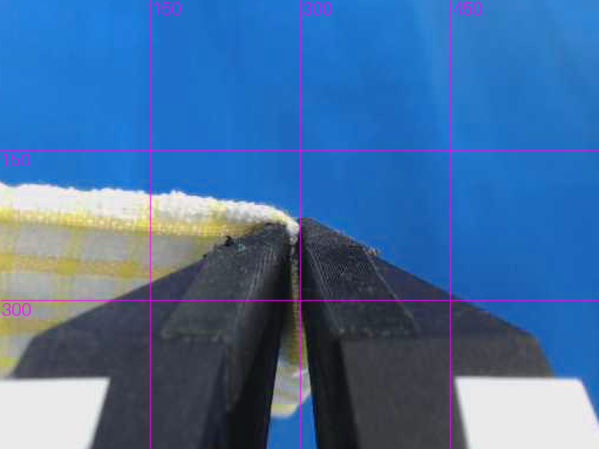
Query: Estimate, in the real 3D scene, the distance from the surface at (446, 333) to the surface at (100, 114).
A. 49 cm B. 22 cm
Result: B.
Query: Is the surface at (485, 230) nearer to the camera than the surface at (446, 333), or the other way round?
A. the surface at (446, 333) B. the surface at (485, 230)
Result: A.
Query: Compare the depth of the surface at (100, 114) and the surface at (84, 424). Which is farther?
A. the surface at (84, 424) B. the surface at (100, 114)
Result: B.
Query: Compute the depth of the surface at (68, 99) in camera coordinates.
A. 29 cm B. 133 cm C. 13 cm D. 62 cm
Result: A.
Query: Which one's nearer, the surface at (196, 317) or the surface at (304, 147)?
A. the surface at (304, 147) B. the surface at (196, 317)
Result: B.
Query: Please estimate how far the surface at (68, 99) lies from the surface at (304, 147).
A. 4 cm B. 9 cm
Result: B.
